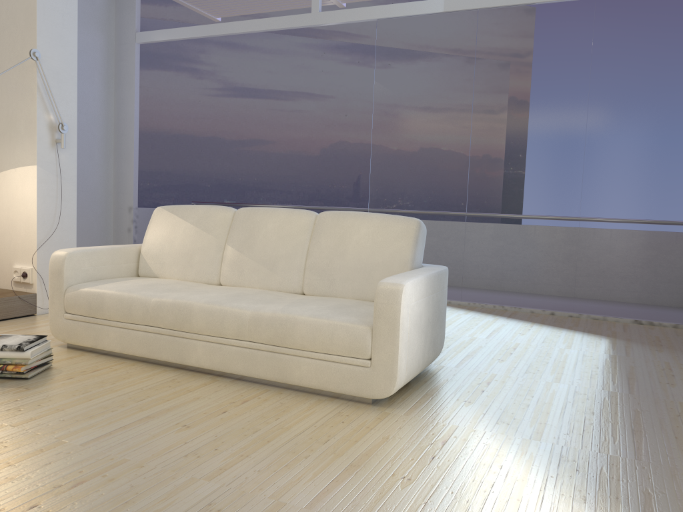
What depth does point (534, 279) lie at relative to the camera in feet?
17.6

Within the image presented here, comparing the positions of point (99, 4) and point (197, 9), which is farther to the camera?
point (197, 9)

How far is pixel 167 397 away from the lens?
2.63m

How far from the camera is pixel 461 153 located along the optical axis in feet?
18.2

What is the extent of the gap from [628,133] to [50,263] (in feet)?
14.8

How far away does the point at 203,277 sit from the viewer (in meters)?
3.64

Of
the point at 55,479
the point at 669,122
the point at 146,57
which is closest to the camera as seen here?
the point at 55,479

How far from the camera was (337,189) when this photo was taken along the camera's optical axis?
11.4m

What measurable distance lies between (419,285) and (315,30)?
9805 millimetres

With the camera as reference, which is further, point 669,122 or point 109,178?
point 109,178

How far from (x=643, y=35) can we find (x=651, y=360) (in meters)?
2.79

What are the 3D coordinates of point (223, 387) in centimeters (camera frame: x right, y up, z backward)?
(-56, -62, -282)

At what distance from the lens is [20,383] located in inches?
108

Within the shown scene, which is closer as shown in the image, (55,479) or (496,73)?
(55,479)

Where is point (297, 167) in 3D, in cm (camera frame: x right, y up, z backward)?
(-84, 168, -1114)

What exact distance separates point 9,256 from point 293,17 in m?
3.65

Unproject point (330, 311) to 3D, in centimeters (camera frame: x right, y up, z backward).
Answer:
(-5, -26, -281)

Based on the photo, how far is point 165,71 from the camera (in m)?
10.4

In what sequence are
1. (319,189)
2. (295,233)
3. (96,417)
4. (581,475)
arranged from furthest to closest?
1. (319,189)
2. (295,233)
3. (96,417)
4. (581,475)

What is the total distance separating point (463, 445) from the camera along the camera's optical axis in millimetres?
2229

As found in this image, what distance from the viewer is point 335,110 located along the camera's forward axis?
11.2 metres

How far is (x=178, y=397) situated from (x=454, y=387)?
52.7 inches

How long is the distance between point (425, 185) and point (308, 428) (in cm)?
377
